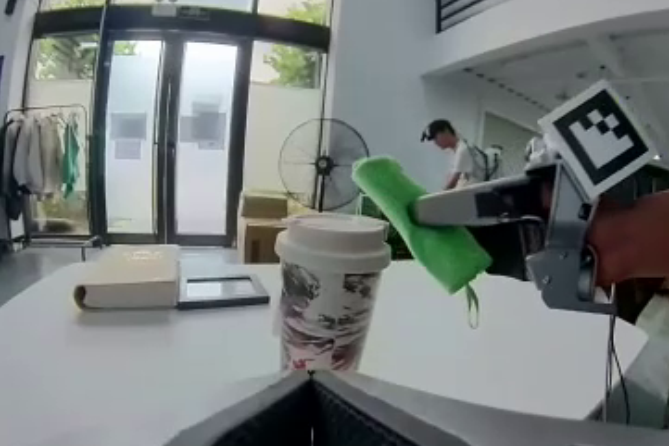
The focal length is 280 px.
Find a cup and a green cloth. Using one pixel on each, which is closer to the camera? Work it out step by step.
Cup: at (334, 258), depth: about 17.8 cm
Green cloth: at (449, 254), depth: about 22.3 cm
Depths: 17.8 < 22.3
Closer: cup
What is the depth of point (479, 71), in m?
3.128
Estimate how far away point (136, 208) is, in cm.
289.5
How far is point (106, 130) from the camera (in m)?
2.601
